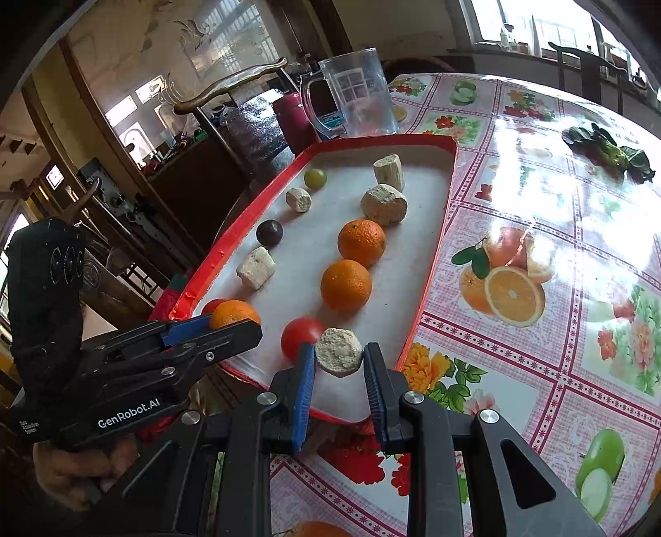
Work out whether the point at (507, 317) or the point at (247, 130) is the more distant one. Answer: The point at (247, 130).
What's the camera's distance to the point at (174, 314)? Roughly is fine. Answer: Approx. 8 inches.
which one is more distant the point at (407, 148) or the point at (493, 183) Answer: The point at (407, 148).
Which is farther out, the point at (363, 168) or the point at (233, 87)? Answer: The point at (233, 87).
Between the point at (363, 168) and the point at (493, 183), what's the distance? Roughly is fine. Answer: Approx. 6 inches.
